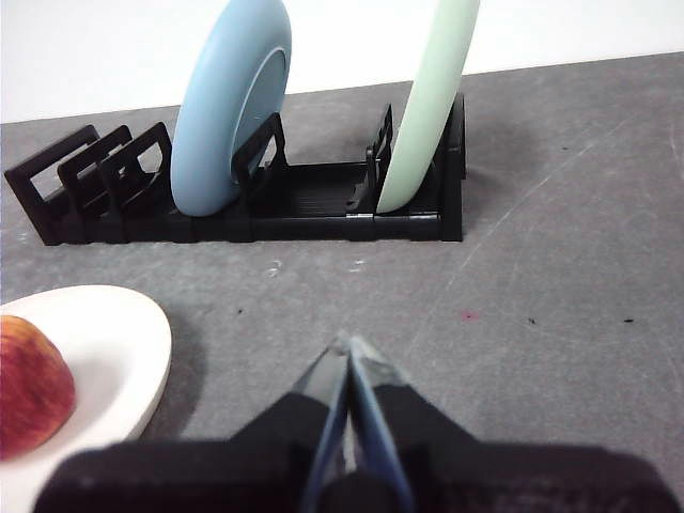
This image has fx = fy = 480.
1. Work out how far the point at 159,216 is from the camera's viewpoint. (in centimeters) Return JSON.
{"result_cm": 44.4}
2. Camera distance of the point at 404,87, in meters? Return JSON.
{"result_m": 0.717}
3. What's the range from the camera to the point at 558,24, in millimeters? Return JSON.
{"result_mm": 667}
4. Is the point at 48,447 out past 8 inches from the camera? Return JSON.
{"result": true}
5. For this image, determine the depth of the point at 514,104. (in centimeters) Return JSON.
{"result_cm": 58.8}
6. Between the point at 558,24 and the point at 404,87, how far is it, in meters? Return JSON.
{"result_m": 0.223}
